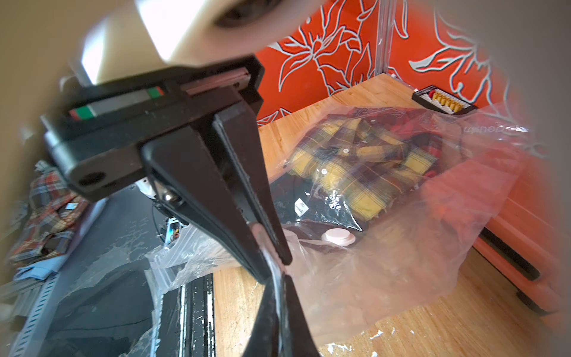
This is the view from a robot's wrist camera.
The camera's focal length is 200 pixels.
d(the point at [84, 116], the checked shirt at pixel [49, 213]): 915 mm.
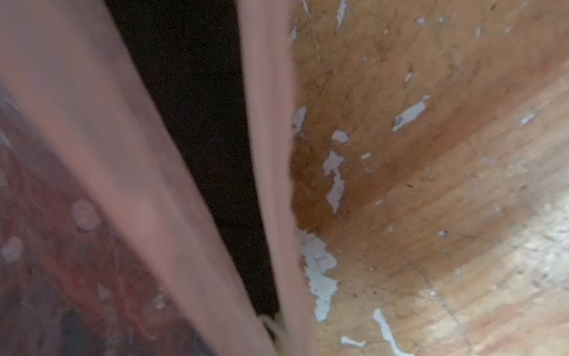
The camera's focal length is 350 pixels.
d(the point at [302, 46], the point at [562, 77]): 79 mm.
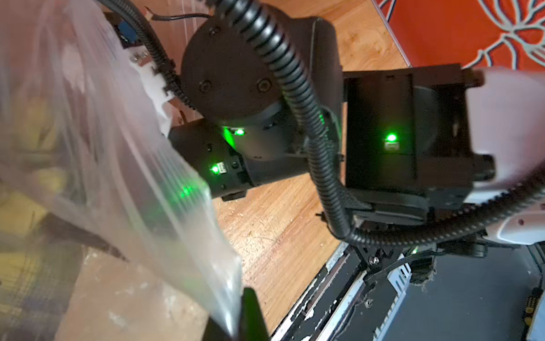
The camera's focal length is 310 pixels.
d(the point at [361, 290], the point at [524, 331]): 419 mm.
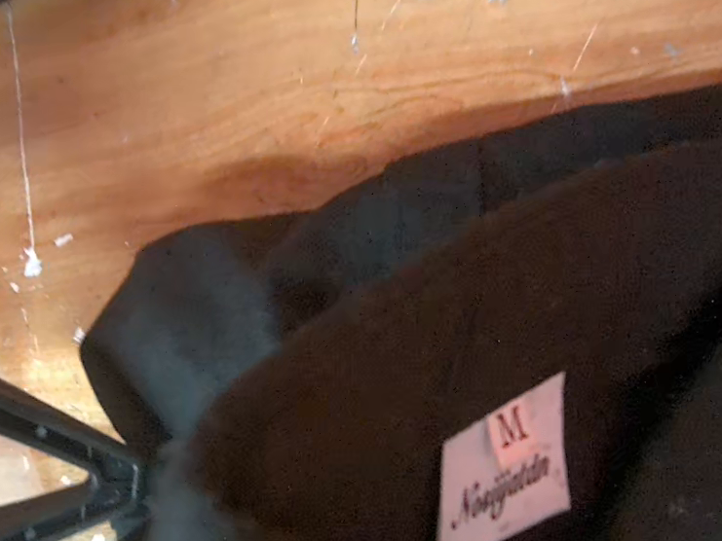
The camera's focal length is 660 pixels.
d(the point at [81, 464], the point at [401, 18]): 187 mm.
